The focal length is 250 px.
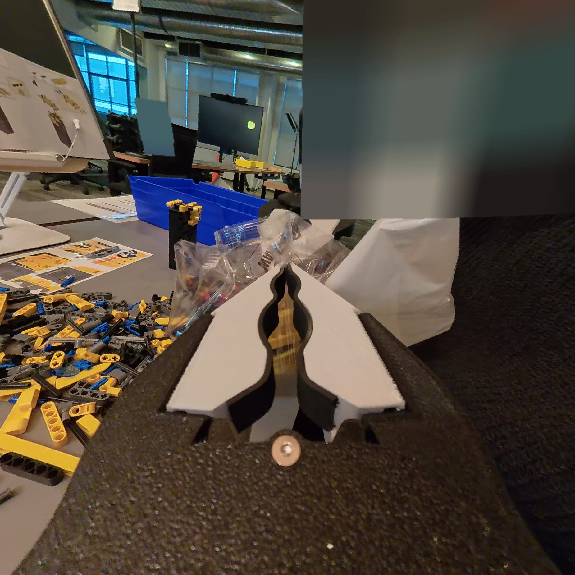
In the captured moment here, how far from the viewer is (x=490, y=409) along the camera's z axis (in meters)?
0.153

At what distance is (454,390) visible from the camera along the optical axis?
0.568ft

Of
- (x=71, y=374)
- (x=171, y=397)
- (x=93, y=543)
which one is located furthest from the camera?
(x=71, y=374)

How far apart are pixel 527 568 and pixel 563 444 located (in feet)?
0.458

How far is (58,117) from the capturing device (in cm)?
40.9

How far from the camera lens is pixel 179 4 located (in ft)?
13.712

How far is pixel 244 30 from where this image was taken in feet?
14.761

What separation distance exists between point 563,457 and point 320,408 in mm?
153

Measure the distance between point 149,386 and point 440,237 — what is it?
0.129 m

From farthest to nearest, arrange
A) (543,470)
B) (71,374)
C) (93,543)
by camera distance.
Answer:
(71,374)
(543,470)
(93,543)

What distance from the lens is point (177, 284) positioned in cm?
18.2

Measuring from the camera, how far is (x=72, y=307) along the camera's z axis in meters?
0.296

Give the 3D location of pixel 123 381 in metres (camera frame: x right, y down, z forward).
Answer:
(-0.146, 0.085, 0.222)

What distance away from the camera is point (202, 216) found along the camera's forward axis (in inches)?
21.72

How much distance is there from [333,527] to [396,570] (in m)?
0.010

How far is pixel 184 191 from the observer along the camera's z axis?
0.762 meters

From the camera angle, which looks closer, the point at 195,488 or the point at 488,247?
the point at 195,488

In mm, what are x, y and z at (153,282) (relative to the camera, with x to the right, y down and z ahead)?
(-210, -6, 393)

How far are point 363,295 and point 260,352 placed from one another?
0.076 metres

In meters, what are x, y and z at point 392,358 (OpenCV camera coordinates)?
(0.033, 0.022, 0.077)

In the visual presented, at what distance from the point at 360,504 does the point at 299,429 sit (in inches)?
8.19

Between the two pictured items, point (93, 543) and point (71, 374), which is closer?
point (93, 543)
